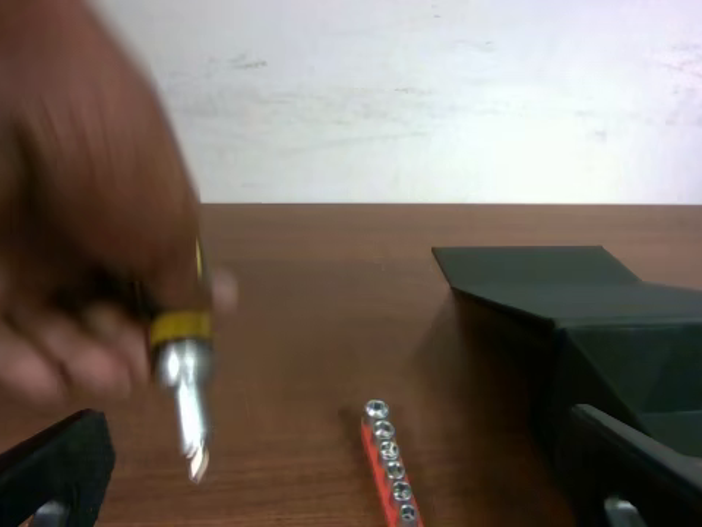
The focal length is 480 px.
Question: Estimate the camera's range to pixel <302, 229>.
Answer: 57 centimeters

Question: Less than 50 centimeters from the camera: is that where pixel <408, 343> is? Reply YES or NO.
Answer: YES

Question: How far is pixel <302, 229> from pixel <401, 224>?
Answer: 12 centimeters

